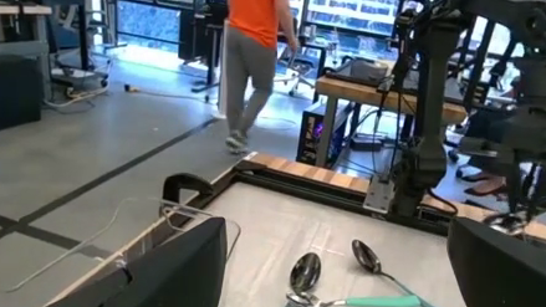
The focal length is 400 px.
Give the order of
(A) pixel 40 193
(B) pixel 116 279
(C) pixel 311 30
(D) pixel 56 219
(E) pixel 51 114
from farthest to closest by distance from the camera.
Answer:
1. (C) pixel 311 30
2. (E) pixel 51 114
3. (A) pixel 40 193
4. (D) pixel 56 219
5. (B) pixel 116 279

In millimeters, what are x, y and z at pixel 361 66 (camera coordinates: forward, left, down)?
(2333, -518, -507)

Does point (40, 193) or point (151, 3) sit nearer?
point (40, 193)

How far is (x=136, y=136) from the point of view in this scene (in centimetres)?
329.5

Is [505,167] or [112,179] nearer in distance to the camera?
[505,167]

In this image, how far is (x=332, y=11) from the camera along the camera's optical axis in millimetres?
4597

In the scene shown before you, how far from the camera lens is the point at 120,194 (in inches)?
95.67

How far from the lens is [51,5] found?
3606mm

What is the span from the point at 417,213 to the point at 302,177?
26.3 cm

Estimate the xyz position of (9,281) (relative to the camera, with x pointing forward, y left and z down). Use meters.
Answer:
(1.698, 1.075, 0.525)

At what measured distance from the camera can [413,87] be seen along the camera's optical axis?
6.729 feet

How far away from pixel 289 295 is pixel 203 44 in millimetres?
4741

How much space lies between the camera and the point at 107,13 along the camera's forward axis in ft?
17.506

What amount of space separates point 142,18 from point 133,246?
17.363 feet

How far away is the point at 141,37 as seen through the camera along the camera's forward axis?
5422 millimetres

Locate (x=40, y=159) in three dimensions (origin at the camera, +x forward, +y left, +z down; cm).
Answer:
(273.0, 151.4, 4.3)

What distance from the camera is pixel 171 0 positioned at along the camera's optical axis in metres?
5.093

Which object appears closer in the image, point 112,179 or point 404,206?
point 404,206

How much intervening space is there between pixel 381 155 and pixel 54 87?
3140mm

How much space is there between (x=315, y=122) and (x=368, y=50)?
219.8 centimetres

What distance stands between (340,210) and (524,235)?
1.193 feet

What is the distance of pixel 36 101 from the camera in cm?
329.8

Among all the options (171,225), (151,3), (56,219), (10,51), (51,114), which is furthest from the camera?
(151,3)
